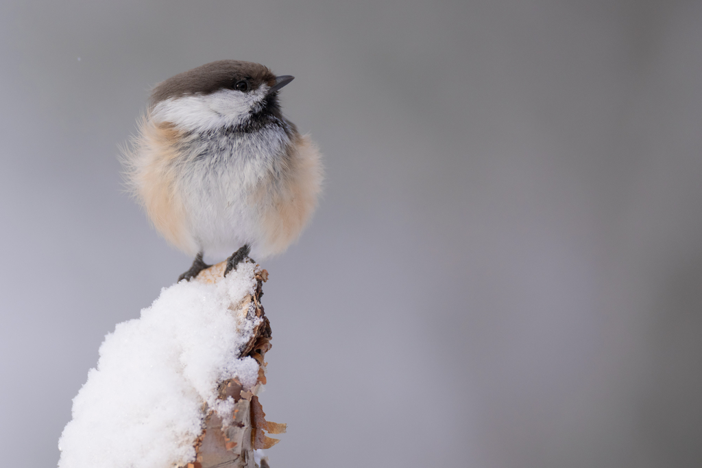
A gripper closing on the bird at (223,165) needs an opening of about 6.3 cm.
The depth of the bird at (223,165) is 14.2 cm.
